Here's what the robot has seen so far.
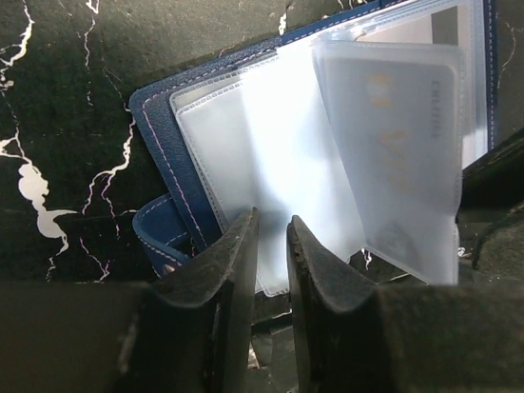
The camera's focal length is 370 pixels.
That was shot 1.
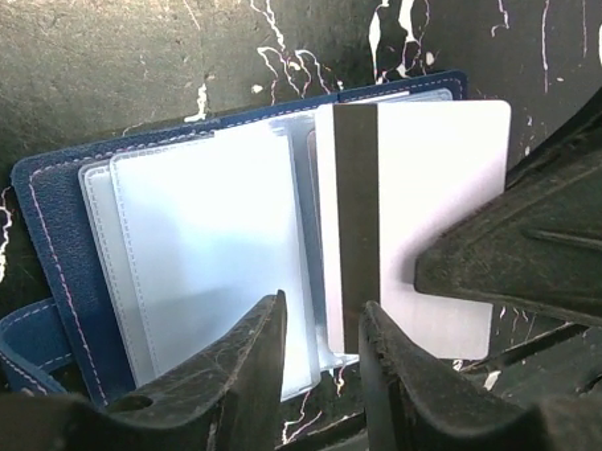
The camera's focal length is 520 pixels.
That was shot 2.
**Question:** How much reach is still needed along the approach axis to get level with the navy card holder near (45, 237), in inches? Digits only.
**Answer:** 0.4

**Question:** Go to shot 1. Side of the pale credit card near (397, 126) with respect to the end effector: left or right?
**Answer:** right

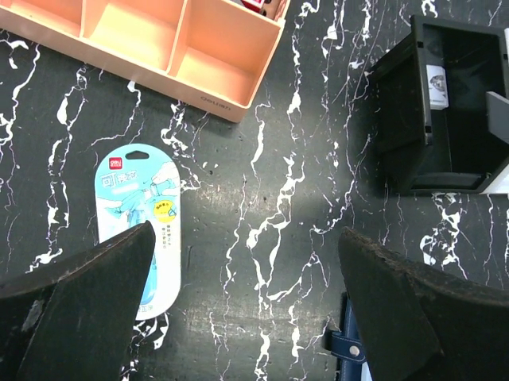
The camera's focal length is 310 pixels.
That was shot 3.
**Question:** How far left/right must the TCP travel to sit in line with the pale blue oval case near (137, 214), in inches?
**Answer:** 4.2 to the left

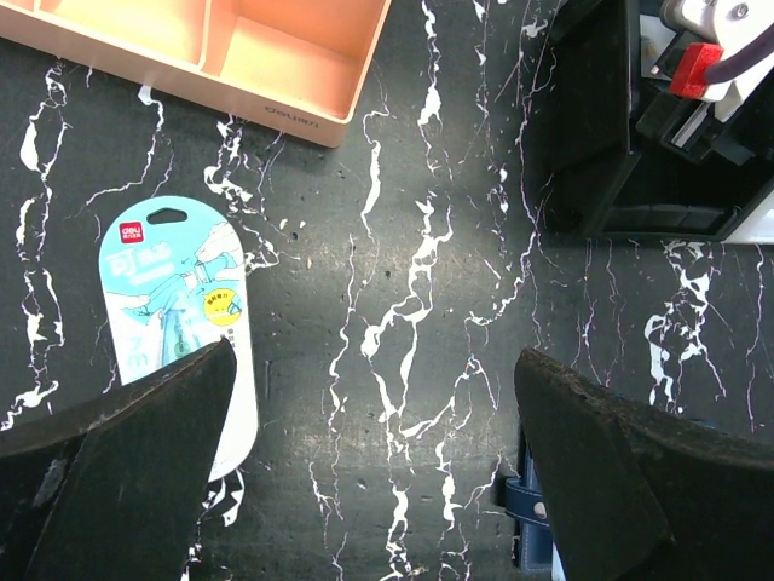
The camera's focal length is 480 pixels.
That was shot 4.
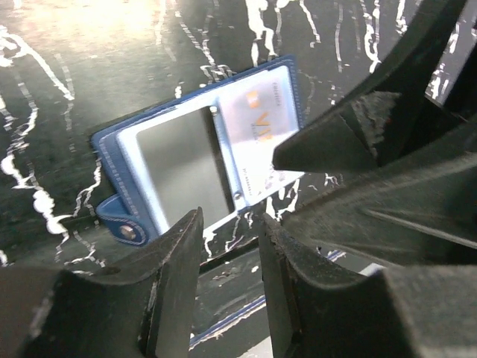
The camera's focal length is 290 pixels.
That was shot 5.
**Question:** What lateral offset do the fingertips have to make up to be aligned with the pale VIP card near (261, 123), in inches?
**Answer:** 0.9 to the right

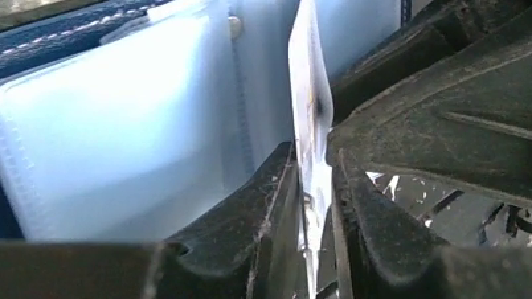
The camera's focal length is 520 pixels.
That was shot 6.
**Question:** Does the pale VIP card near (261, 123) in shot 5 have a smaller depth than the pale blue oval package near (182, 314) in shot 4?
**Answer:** Yep.

